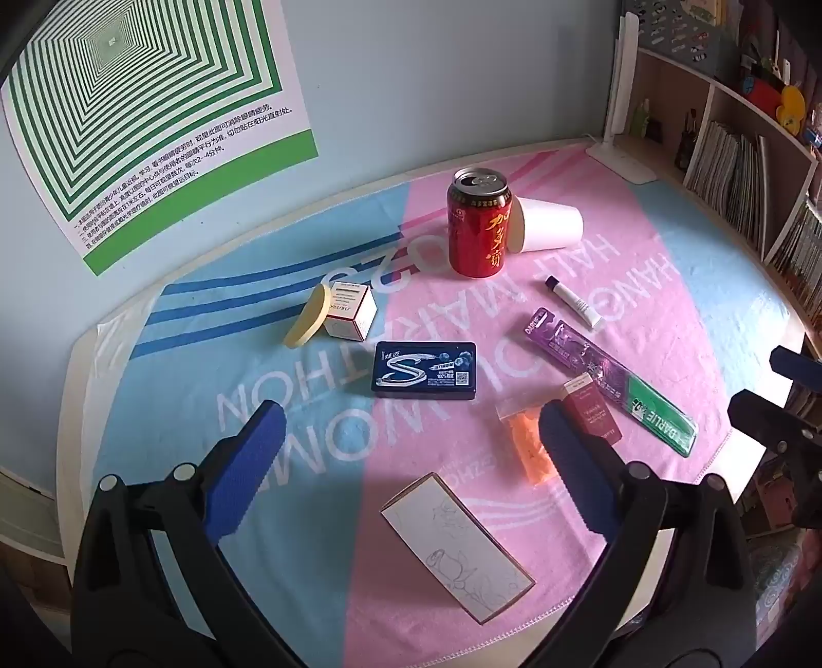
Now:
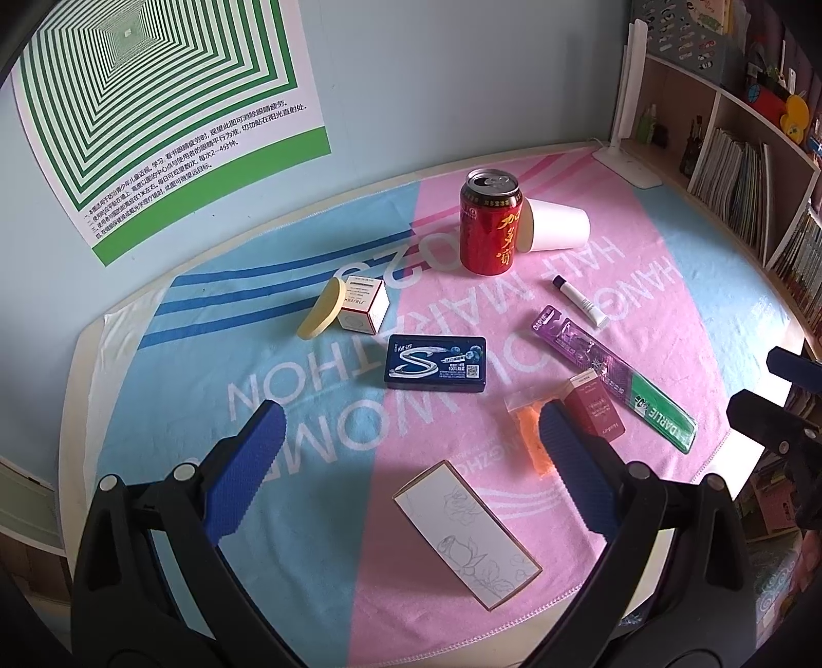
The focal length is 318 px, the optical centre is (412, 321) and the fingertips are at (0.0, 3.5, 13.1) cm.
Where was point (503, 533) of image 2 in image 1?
[494, 546]
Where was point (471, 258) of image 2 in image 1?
[461, 261]
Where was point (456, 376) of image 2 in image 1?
[446, 384]
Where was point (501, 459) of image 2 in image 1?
[493, 468]
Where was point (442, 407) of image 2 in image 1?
[432, 416]
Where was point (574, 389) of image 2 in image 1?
[568, 395]
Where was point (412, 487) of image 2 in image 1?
[400, 500]
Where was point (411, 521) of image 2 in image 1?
[399, 535]
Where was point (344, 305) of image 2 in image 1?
[330, 312]
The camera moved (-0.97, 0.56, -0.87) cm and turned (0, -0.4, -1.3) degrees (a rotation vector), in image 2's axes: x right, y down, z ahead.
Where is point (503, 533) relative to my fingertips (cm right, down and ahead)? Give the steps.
In image 1: (494, 546)
Lens distortion: too large to triangulate
Depth ≈ 17.1 cm
Right of the camera ≈ 6.1 cm
Down from the camera ≈ 14.2 cm
Offset = (right, down, depth) - fingertips = (6.1, 14.2, 17.1) - (0.0, 3.5, 13.1) = (6.1, 10.7, 4.0) cm
Between the fingers? no
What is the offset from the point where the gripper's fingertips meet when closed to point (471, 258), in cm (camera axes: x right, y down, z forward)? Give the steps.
In image 1: (461, 261)
Lens distortion: small
Without the rotation = (461, 261) rotated by (0, 0.4, 1.3) degrees = (465, 262)
Shift in x = 465 - 471 = -6 px, too small to triangulate
Depth ≈ 34.6 cm
Right of the camera ≈ 6.6 cm
Down from the camera ≈ -7.0 cm
Offset = (right, down, depth) - fingertips = (6.6, -7.0, 34.6) - (0.0, 3.5, 13.1) = (6.6, -10.5, 21.5) cm
Between the fingers? no
